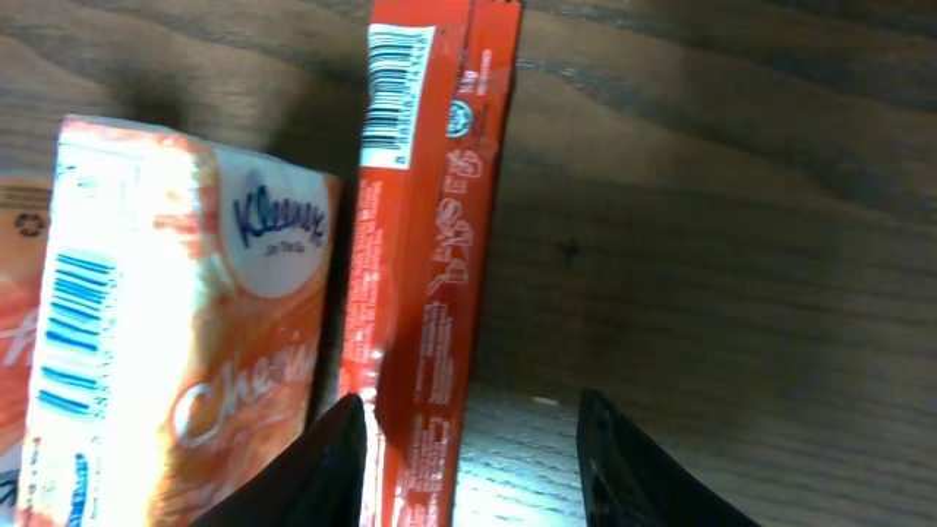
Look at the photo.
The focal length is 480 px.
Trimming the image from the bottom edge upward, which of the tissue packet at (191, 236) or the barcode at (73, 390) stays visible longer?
the tissue packet
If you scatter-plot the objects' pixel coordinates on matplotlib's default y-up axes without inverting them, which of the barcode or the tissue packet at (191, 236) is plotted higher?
the barcode
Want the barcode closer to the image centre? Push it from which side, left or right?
left
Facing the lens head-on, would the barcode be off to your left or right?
right
